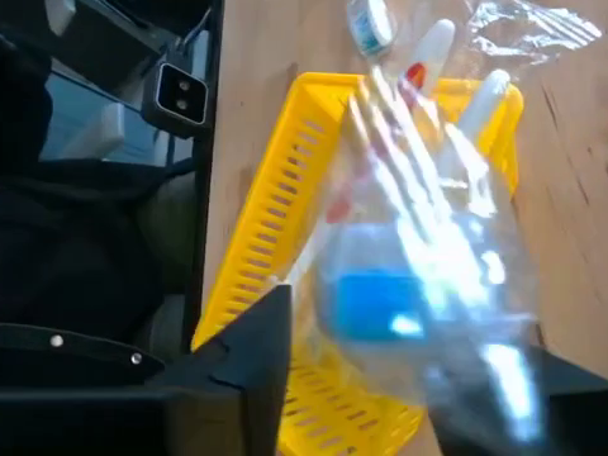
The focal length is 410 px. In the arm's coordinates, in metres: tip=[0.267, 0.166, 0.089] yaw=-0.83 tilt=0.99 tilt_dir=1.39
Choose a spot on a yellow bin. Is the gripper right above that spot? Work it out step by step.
Yellow bin: pixel (341, 419)
Going straight down, the gripper lands at: (484, 327)
Offset right in the picture: about -0.054 m
Offset up in the picture: about -0.036 m
Picture right, in the arm's axes = (cos(yaw), sin(yaw)) = (cos(-0.83), sin(-0.83)) = (0.675, -0.738)
Picture up, in the arm's axes = (-sin(yaw), cos(yaw)) = (0.738, 0.675)
Move = offset right * picture right + offset up * picture up = -0.054 * (0.675, -0.738) + (-0.036) * (0.738, 0.675) = (-0.063, 0.016) m
Goal = tip + move = (0.267, 0.166) + (-0.063, 0.016) = (0.204, 0.182) m
Distance to move = sqrt((-0.063)^2 + 0.016^2) = 0.065 m
Lined up (within 0.02 m)? 0.065 >= 0.02, so no
